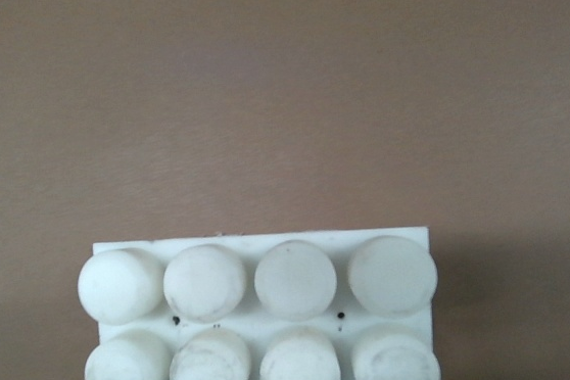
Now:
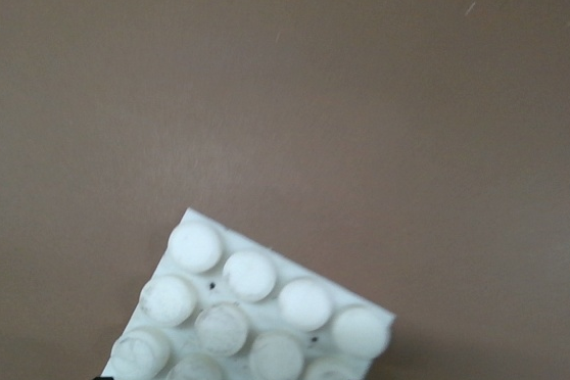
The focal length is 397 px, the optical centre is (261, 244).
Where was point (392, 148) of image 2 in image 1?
[105, 186]
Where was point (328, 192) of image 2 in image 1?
[47, 272]
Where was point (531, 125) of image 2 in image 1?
[275, 82]
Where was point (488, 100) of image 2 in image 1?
[206, 71]
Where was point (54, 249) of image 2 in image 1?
out of view
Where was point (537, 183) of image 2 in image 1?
[310, 160]
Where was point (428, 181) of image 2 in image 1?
[163, 212]
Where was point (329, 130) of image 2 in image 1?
[22, 192]
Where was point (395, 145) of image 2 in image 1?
[107, 180]
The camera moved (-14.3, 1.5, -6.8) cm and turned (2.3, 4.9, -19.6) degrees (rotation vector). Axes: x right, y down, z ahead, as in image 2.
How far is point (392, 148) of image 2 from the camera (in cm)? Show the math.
Match in image 1: (105, 186)
Lens distortion: small
Without the rotation = (105, 186) rotated by (-2.3, -4.9, 19.6) degrees = (93, 144)
Shift in x = 93 - 392 = -299 px
Pixels from centre = 93 - 261 = -168 px
Depth = (focal length × move right - pixels from centre × move ahead) / shift = (397 × (-14.3) - (-168) × (-6.8)) / (-299) = (-5677.1 - 1142.4) / (-299) = -6819.5 / (-299) = 22.8 cm
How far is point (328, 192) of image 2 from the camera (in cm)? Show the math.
Match in image 1: (47, 272)
Lens distortion: small
Without the rotation = (47, 272) rotated by (-2.3, -4.9, 19.6) degrees = (2, 206)
Shift in x = 2 - 328 = -326 px
Pixels from centre = 2 - 261 = -259 px
Depth = (focal length × move right - pixels from centre × move ahead) / shift = (397 × (-14.3) - (-259) × (-6.8)) / (-326) = (-5677.1 - 1761.2) / (-326) = -7438.3 / (-326) = 22.8 cm
